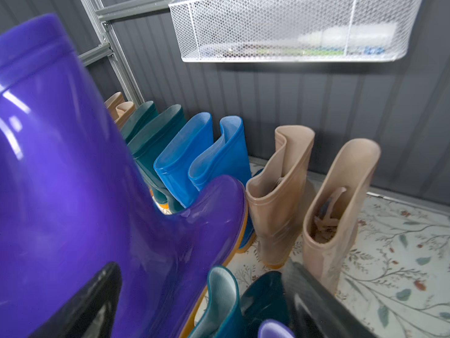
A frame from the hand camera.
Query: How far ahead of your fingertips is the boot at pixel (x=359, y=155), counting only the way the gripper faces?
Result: 0.187 m
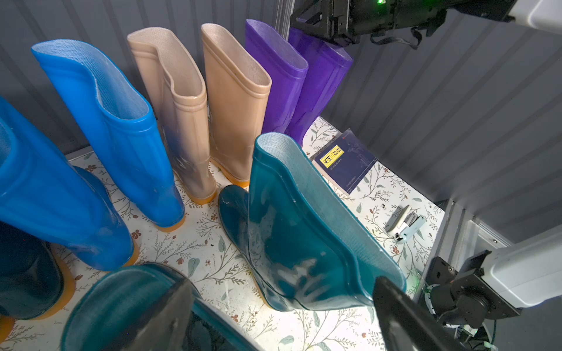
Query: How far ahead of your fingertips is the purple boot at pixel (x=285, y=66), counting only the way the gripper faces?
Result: 0.274 m
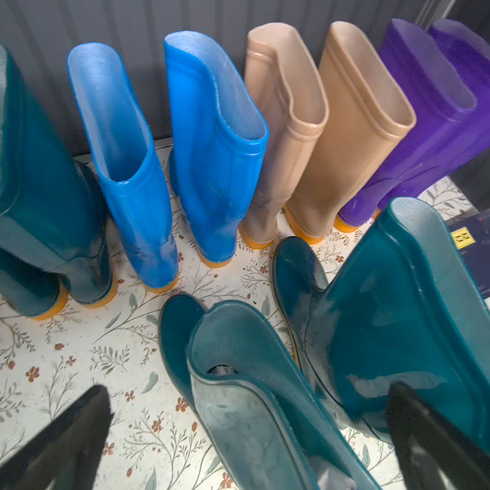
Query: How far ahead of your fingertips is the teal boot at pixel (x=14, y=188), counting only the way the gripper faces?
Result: 0.124 m
